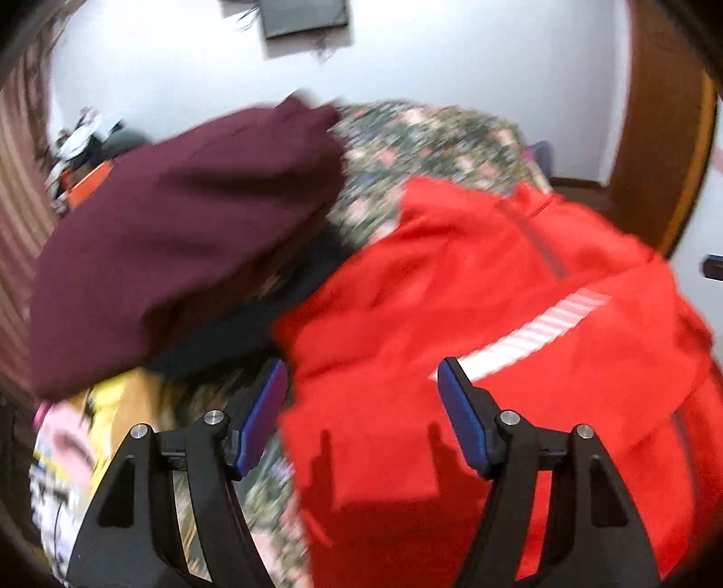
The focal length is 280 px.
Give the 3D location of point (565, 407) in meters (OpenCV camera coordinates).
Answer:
(0.144, 0.082, 0.145)

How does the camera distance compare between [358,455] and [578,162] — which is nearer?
[358,455]

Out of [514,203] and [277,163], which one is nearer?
[277,163]

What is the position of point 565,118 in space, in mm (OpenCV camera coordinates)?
(1266, -1081, 1113)

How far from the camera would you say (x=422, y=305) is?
24.9 centimetres

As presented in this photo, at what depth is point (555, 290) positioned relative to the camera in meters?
0.22

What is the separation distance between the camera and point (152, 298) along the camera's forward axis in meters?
0.11

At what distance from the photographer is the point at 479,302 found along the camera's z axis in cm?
24.2

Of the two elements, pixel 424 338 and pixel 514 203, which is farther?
pixel 514 203

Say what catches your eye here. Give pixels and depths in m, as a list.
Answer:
- maroon garment [181,226]: 0.132 m
- dark garment [253,326]: 0.220 m

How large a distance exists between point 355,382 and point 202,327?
0.14 meters

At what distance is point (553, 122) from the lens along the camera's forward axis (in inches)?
45.21

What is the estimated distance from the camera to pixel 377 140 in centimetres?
56.1

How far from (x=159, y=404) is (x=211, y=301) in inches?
8.97

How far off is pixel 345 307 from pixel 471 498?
0.577ft

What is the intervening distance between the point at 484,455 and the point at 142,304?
0.523 ft

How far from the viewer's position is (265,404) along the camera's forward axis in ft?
0.28

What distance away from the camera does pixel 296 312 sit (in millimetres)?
224
